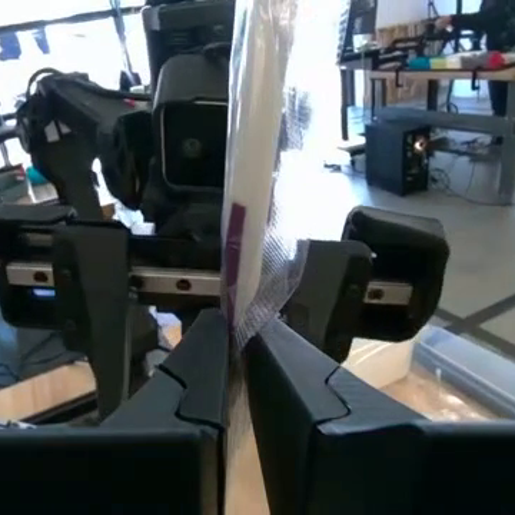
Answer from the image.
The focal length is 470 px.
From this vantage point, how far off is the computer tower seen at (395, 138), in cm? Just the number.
328
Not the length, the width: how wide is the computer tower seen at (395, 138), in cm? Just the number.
44
